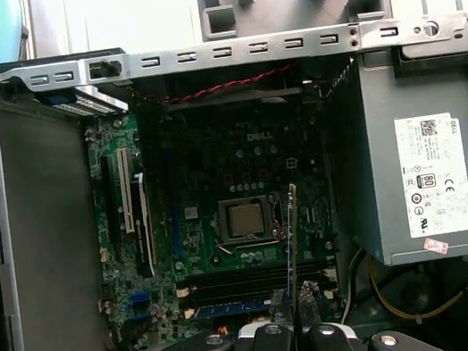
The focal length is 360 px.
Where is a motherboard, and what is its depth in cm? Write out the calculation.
Pixel: (191, 182)
Edges: (98, 234), (329, 213)
Apparent size = sqrt((329 - 98)^2 + (234 - 213)^2) = 232 px
Physical size ≈ 24.2 cm
Distance = focal length * physical size / apparent size = 360 * 24.2 / 232 = 37.6 cm
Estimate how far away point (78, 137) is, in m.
0.363
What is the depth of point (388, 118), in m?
0.230
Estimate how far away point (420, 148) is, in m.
0.230
